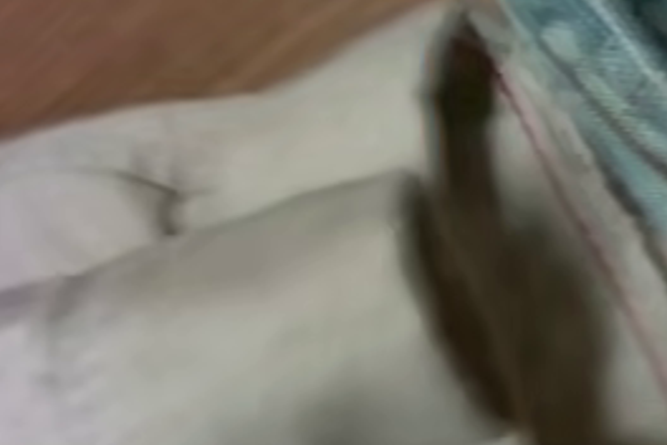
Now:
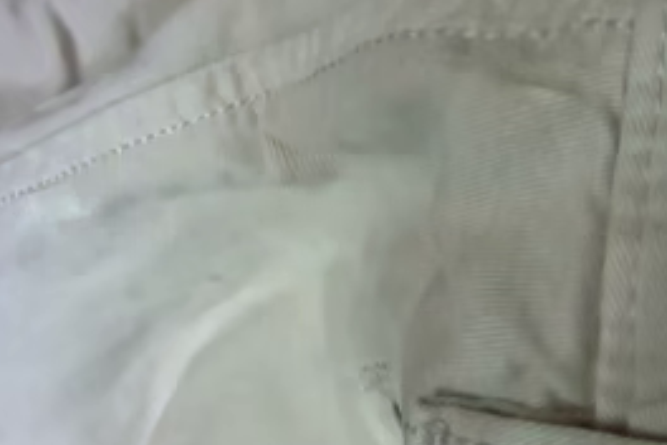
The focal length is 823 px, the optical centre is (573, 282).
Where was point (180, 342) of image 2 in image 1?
out of view
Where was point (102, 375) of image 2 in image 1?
out of view
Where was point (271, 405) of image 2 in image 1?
out of view
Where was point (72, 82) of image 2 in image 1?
out of view
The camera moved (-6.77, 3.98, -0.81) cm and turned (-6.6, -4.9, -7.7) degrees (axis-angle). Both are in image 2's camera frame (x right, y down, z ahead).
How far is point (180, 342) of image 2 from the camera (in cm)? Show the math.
Same point in image 1: out of view, so can't triangulate
Depth ≈ 19.9 cm
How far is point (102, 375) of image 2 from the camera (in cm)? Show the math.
Same point in image 1: out of view, so can't triangulate
Depth ≈ 20.9 cm
